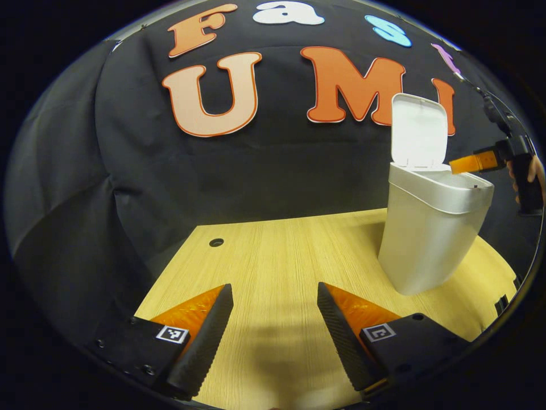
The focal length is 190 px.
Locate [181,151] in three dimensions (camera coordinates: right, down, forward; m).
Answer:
(-0.278, -0.186, 0.486)

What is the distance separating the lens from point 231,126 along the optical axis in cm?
45.0

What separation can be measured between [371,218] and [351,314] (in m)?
0.62

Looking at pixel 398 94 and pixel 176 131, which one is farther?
pixel 176 131

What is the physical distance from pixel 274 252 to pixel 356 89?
608 mm

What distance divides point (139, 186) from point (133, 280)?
37.1cm

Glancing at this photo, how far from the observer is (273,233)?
611 mm

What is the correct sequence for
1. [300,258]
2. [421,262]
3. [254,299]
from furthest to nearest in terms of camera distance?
[300,258] → [254,299] → [421,262]

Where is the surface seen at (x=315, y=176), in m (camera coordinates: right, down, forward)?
(0.137, -0.105, 0.564)

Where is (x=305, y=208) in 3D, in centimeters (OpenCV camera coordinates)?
(11.6, 1.5, 63.9)

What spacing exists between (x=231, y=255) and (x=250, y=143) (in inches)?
14.95

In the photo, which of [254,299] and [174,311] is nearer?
[174,311]

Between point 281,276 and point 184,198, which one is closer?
point 281,276

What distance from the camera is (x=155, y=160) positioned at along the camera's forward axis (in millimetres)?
474

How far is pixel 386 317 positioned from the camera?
0.07 meters

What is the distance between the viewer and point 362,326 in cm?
7.2

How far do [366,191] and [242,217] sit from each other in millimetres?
461

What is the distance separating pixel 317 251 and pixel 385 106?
0.57 m

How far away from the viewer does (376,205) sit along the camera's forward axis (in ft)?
2.03

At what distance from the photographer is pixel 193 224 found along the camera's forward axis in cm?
64.1

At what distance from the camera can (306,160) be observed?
531 millimetres

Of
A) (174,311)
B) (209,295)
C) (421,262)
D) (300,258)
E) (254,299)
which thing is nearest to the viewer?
(174,311)

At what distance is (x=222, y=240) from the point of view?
0.59m
